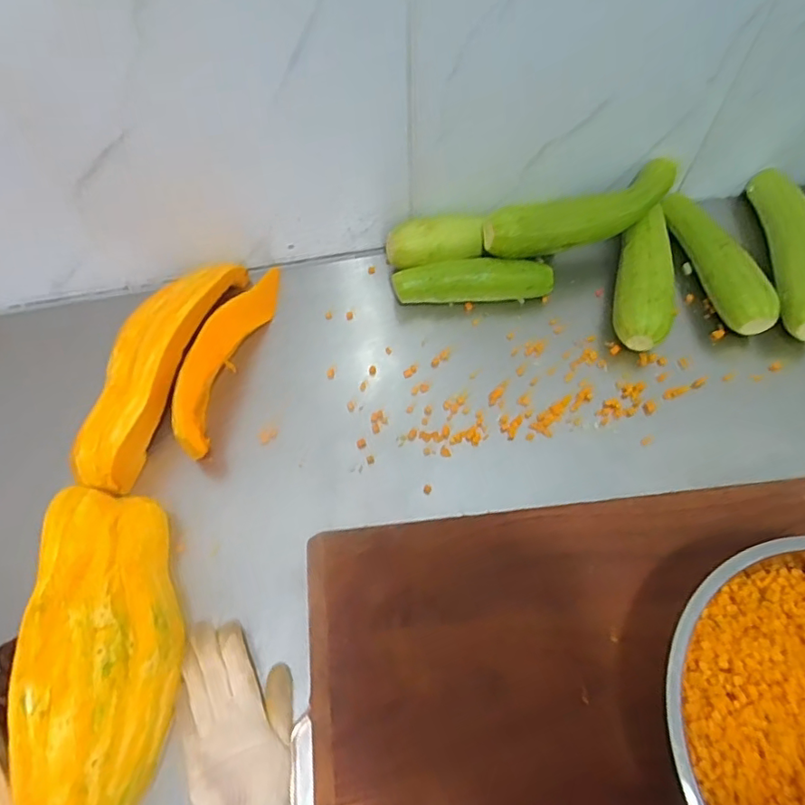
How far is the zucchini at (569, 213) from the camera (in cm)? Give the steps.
Opposite edges: (483, 245), (674, 184)
True size ~ 26.9 cm
Size in the image = sqrt((674 - 483)**2 + (245 - 184)**2) = 201 px
Focal length ~ 570 px
Distance = focal length * true size / size in the image = 570 * 26.9 / 201 = 76.3 cm
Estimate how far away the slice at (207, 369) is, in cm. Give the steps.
Opposite edges: (276, 267), (186, 453)
True size ~ 25.4 cm
Size in the image = sqrt((276 - 186)**2 + (453 - 267)**2) = 207 px
Distance = focal length * true size / size in the image = 570 * 25.4 / 207 = 69.9 cm
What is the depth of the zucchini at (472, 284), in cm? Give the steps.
Opposite edges: (391, 283), (554, 279)
True size ~ 21.6 cm
Size in the image = sqrt((554 - 391)**2 + (283 - 279)**2) = 163 px
Distance = focal length * true size / size in the image = 570 * 21.6 / 163 = 75.5 cm
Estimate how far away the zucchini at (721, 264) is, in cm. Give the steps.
Opposite edges: (670, 194), (767, 330)
True size ~ 22.5 cm
Size in the image = sqrt((767 - 670)**2 + (330 - 194)**2) = 167 px
Distance = focal length * true size / size in the image = 570 * 22.5 / 167 = 76.8 cm
